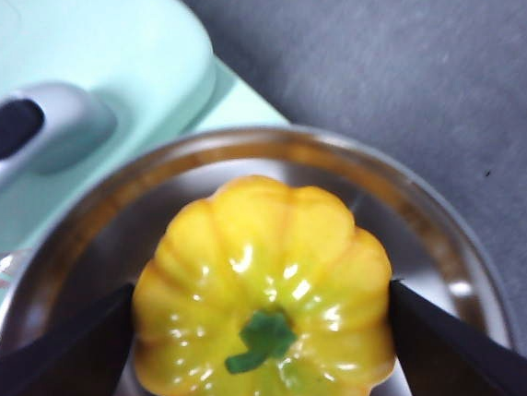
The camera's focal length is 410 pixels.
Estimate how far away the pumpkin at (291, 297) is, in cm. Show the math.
True span ≈ 7.0 cm
Edge pixels: (133, 297), (387, 297)
Span in the image = 387 - 133 = 254 px
Distance from the camera = focal length · true span / span in the image = 410 · 7.0 / 254 = 11.3 cm
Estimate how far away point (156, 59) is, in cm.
18.4
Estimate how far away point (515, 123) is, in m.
0.294
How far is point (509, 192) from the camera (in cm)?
28.8
